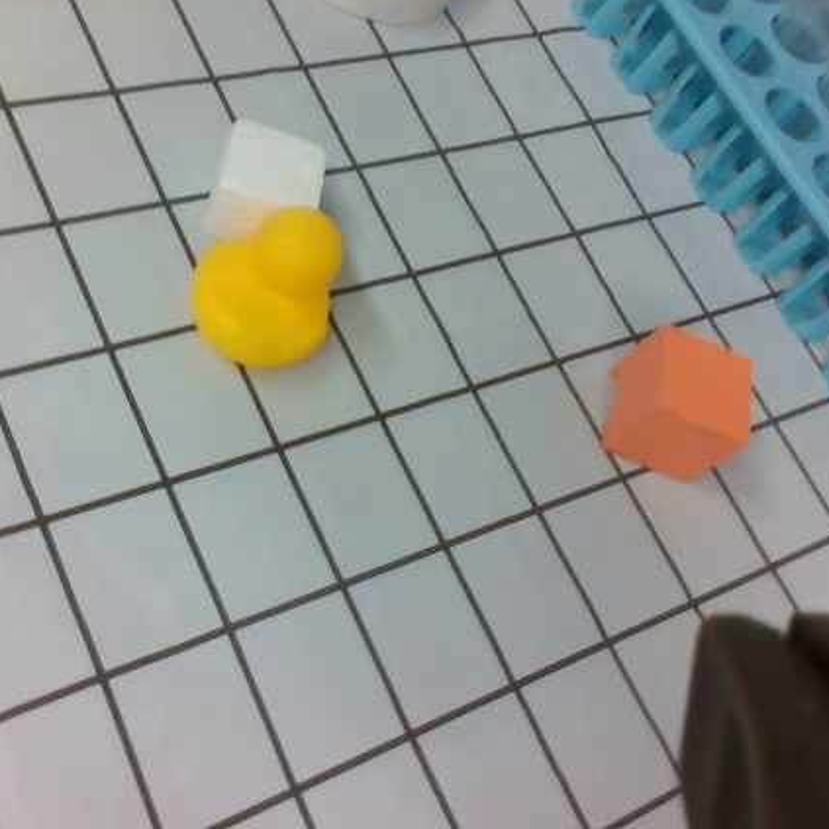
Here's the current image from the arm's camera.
Prompt: the orange cube broader than 3.5cm
Reply YES or NO.
Response: YES.

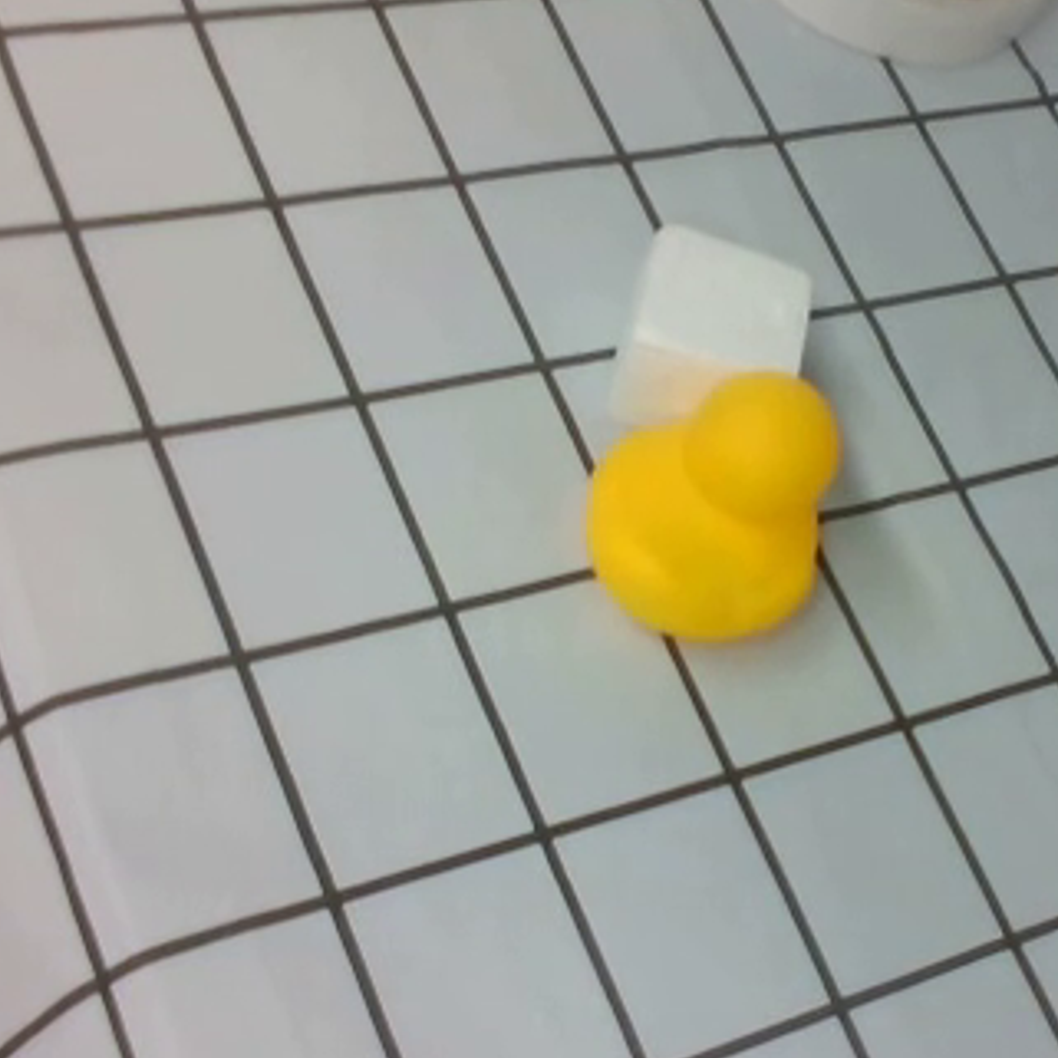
Prompt: the white cube broader than 9cm
Reply YES or NO.
Response: NO.

